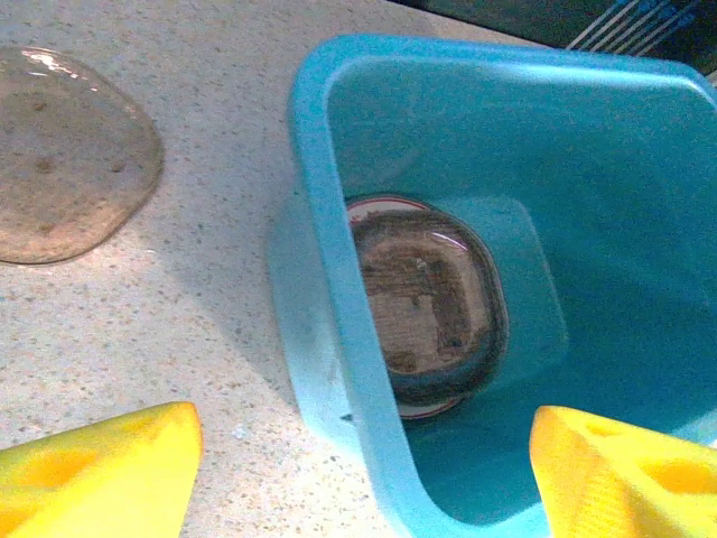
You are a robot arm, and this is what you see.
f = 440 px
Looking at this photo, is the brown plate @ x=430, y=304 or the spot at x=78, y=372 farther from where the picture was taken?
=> The brown plate @ x=430, y=304 lies farther out.
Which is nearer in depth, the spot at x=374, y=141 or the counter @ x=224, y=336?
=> It's the spot at x=374, y=141.
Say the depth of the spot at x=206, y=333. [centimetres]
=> Somewhere near 31.2cm.
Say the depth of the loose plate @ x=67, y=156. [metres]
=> It's 0.304m away.
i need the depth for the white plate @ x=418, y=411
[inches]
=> About 12.4in.
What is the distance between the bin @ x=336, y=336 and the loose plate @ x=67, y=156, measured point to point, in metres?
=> They're about 0.265m apart.
